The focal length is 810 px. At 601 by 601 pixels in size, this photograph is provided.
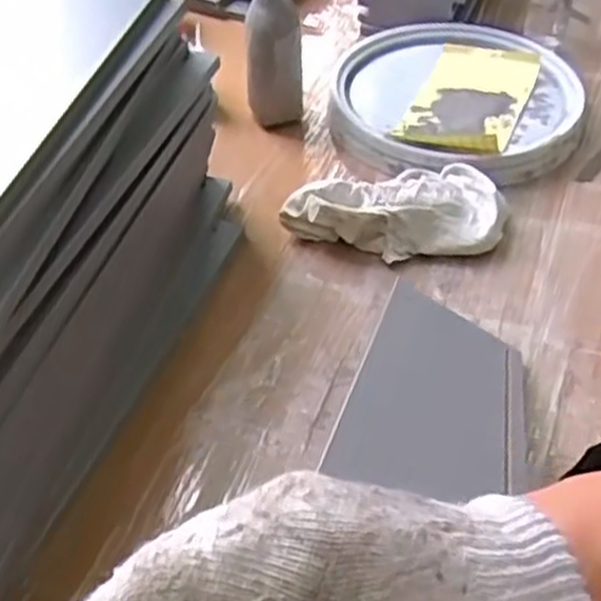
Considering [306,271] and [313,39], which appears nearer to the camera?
[306,271]

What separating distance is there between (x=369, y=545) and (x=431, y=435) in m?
0.584

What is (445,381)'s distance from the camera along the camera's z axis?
73.3 cm

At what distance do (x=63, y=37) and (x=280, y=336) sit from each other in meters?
0.327

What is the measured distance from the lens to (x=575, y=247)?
850 mm

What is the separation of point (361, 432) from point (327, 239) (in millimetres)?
210

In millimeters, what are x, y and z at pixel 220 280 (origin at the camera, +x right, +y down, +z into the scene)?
(-78, -16, 821)

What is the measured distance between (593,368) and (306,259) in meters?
0.303

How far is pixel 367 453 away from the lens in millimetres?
764

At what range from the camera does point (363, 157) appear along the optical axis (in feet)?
3.186

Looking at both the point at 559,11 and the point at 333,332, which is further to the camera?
the point at 559,11

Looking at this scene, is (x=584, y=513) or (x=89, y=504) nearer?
(x=584, y=513)

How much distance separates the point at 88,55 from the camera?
762 millimetres

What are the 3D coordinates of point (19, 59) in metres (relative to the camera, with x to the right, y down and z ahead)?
(-0.249, -0.210, 0.765)

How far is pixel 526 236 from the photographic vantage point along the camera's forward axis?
862 millimetres

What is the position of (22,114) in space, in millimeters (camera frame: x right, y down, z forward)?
(-249, -164, 768)

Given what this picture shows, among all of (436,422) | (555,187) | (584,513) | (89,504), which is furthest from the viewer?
(555,187)

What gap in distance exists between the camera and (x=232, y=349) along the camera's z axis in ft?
2.521

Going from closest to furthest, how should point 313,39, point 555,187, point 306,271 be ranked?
point 306,271 < point 555,187 < point 313,39

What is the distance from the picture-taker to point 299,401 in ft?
2.310

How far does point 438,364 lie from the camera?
728 millimetres

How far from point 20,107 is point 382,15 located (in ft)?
2.058

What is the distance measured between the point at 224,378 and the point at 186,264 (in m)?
0.143
